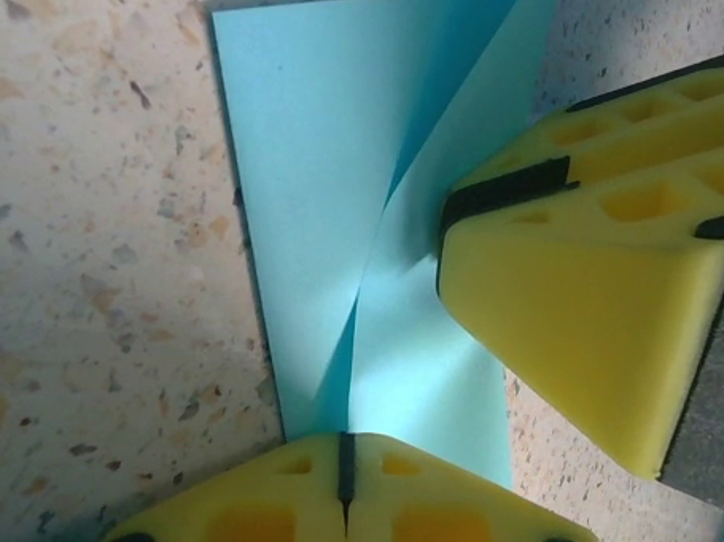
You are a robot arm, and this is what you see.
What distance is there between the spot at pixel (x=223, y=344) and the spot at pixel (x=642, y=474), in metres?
They're about 0.057 m apart.
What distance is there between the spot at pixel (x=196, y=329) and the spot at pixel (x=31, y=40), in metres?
They're about 0.036 m apart.
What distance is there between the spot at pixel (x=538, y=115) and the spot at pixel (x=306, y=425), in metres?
They're about 0.086 m apart.
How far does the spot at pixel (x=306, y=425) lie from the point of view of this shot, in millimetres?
It's roughly 92 mm from the lens.
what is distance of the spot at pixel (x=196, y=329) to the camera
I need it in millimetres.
Roughly 75 mm from the viewpoint.
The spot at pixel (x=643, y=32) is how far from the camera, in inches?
Approximately 7.0 in.
